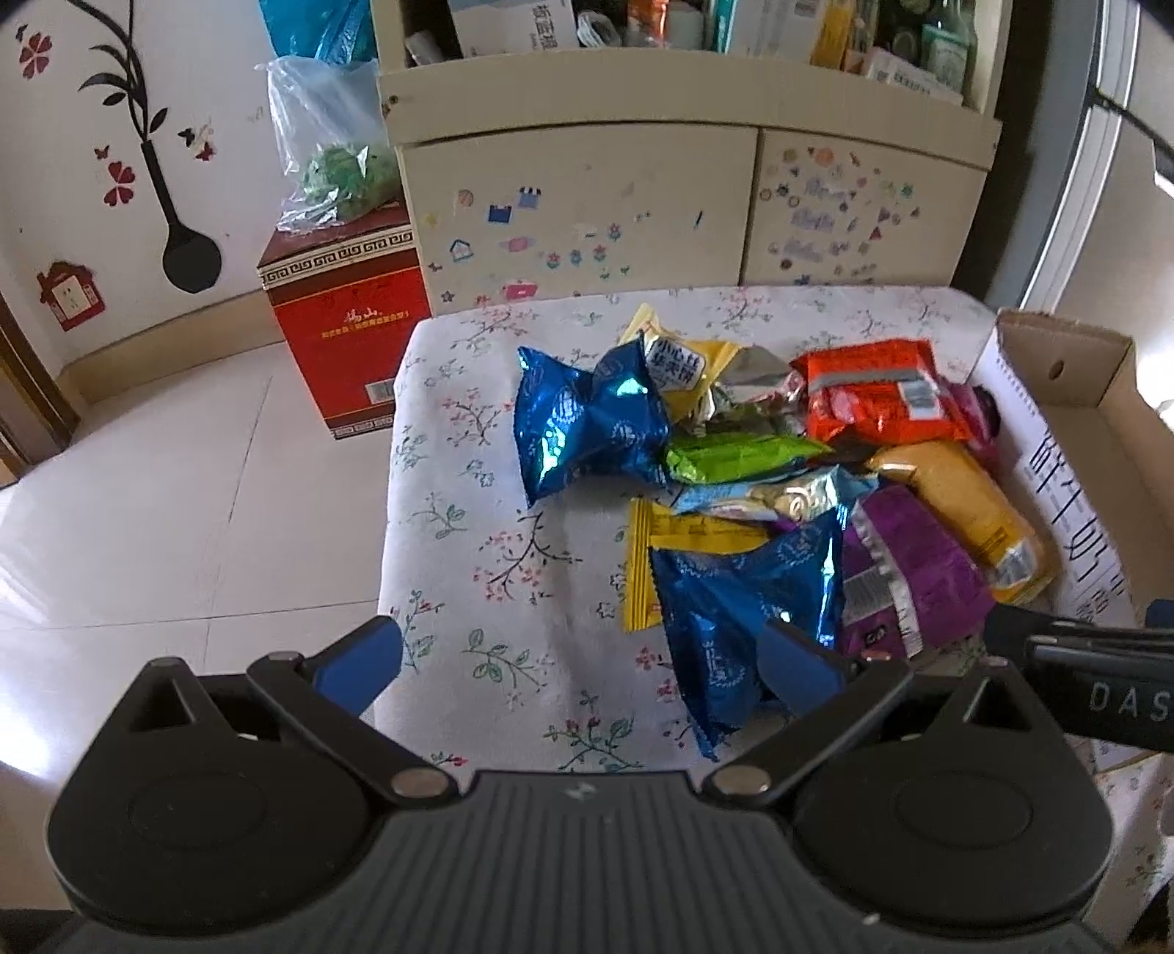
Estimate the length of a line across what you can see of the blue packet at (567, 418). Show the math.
Real size ≈ 7.9 cm
Edges: (514, 428), (662, 403)
Size in pixels = sqrt((662 - 514)^2 + (428 - 403)^2) = 150 px
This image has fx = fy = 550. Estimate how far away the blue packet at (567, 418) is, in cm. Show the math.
Depth = focal length * real size / size in pixels = 550 * 7.9 / 150 = 29.0 cm
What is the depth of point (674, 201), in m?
0.374
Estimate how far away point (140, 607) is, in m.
0.567
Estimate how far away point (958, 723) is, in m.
0.062
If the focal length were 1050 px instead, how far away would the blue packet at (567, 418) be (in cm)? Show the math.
Depth = focal length * real size / size in pixels = 1050 * 7.9 / 150 = 55.3 cm
